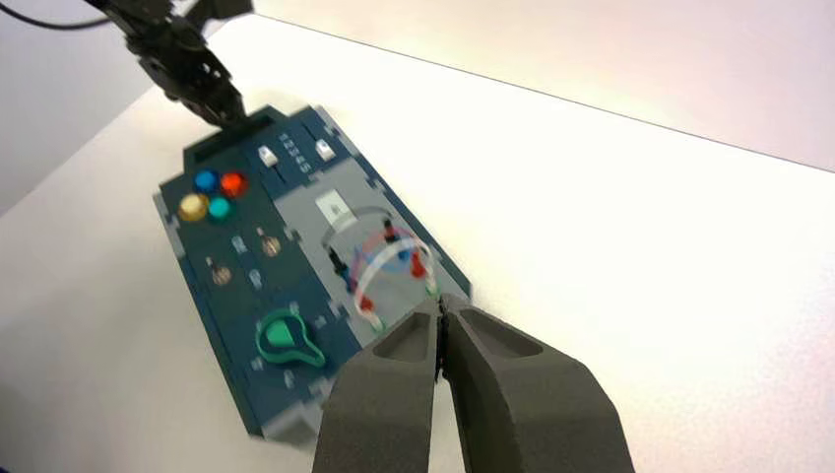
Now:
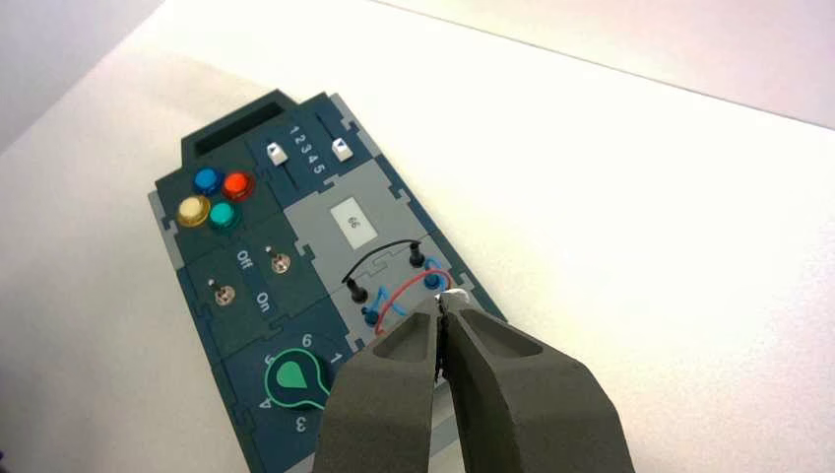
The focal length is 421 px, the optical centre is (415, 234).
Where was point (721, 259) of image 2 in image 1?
[716, 287]
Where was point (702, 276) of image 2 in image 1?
[699, 303]
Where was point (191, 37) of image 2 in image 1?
hidden
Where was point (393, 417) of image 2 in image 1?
on the gripper
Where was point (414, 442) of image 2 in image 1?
on the gripper
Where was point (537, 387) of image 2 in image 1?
on the gripper
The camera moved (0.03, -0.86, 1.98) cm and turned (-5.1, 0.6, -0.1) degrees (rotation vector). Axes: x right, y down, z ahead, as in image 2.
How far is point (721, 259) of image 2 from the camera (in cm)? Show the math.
Same point in image 1: (716, 287)
Lens distortion: small
Without the rotation = (716, 287) rotated by (5.1, -0.6, 0.1) degrees = (707, 250)
Disparity in x = 707 - 721 = -14 px
Pixels from centre = 707 - 415 = 292 px
Depth = (focal length * move right - pixels from centre * move ahead) / disparity = (421 * 0.03 - 292 * 1.98) / (-14) = (12.63 - 578.16) / (-14) = -565.53 / (-14) = 40.4 cm
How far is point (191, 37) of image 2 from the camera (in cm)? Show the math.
Same point in image 1: hidden, so can't triangulate
Depth by eye ~ 65.3 cm
